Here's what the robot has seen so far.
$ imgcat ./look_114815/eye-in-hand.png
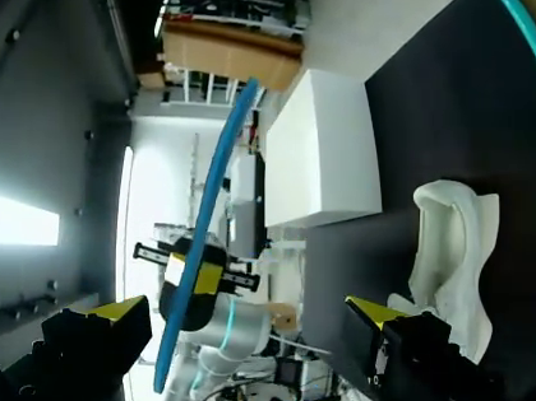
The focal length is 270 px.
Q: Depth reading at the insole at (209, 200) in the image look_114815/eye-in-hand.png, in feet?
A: It's roughly 0.6 ft from the lens.
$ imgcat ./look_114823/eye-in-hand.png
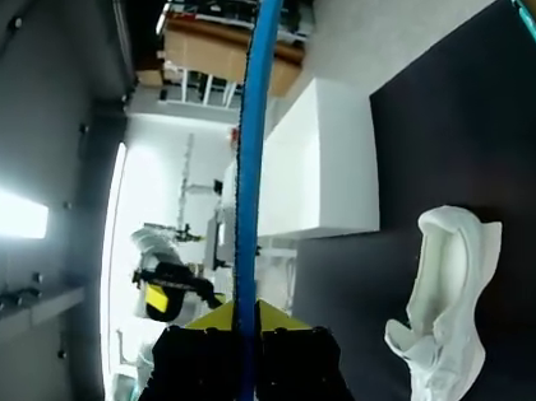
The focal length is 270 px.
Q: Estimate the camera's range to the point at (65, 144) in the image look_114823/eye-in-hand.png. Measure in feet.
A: The camera is 11.4 ft from the point at (65, 144) in the image look_114823/eye-in-hand.png.
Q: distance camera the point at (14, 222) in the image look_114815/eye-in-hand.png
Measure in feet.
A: Close to 4.2 ft.
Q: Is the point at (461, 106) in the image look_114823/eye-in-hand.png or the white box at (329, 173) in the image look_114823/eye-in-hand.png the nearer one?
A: The point at (461, 106) in the image look_114823/eye-in-hand.png is closest.
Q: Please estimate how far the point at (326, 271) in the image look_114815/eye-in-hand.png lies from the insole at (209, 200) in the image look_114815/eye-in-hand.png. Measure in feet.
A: Close to 2.0 ft.
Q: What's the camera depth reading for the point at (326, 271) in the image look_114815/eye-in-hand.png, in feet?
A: The point at (326, 271) in the image look_114815/eye-in-hand.png sits about 2.4 ft away.
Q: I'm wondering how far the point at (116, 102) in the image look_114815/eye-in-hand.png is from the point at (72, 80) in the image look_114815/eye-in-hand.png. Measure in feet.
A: Roughly 4.5 ft.
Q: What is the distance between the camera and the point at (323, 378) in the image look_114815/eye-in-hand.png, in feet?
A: Looks like 5.7 ft.
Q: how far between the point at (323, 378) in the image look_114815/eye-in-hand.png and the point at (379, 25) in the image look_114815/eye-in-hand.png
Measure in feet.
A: The distance is about 8.7 ft.
